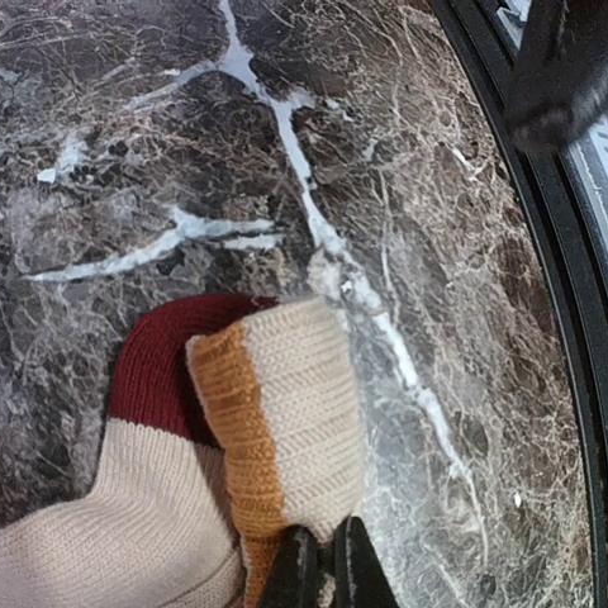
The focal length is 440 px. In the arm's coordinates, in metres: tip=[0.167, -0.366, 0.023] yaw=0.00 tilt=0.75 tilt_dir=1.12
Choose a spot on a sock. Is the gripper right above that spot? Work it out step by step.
Sock: at (274, 379)
Going straight down, the gripper lands at: (302, 520)
Offset right in the image ≈ -0.016 m
Offset up in the image ≈ 0.037 m
Image right, in the arm's axes = (cos(yaw), sin(yaw)) = (cos(0.00), sin(0.00)) = (1.000, 0.000)
Image up, in the arm's axes = (-sin(yaw), cos(yaw)) = (0.000, 1.000)
Move = offset right × image right + offset up × image up = -0.016 × (1.000, 0.000) + 0.037 × (0.000, 1.000) = (-0.016, 0.037) m
New position = tip + move = (0.167, -0.366) + (-0.016, 0.037) = (0.151, -0.329) m
Length of the move = √((-0.016)² + 0.037²) = 0.040 m
Lined up (within 0.02 m)? 0.040 ≥ 0.02, so no
